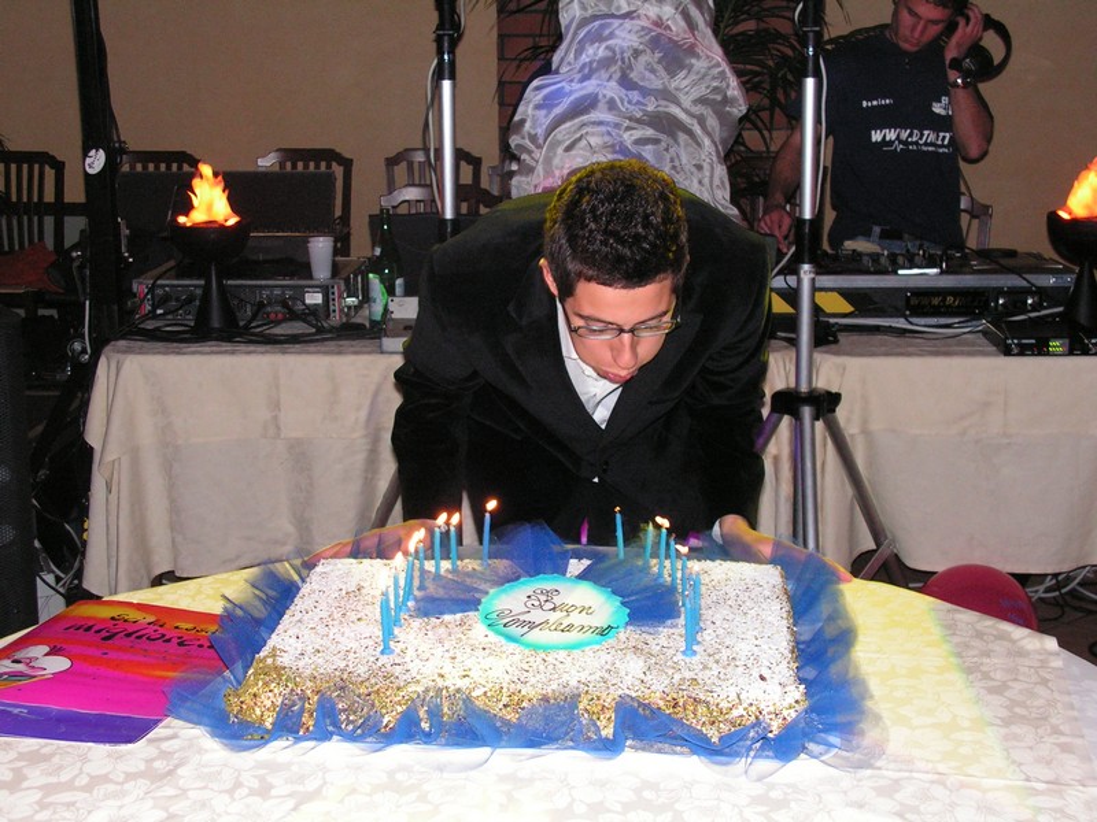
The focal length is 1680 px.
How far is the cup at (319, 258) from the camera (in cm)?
420.0
